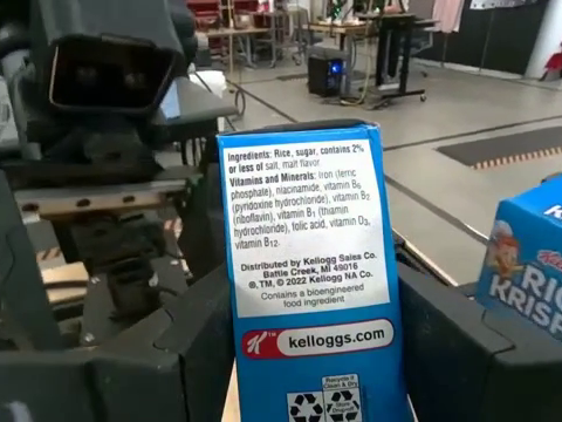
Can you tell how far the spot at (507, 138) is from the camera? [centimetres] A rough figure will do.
343
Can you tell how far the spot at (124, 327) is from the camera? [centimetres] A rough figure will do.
43
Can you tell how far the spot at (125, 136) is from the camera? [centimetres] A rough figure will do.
17
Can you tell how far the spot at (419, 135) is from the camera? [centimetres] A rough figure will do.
360
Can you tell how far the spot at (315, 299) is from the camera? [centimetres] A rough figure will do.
9
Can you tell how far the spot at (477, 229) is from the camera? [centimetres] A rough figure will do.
218
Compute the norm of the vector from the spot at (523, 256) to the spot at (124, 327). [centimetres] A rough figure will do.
41
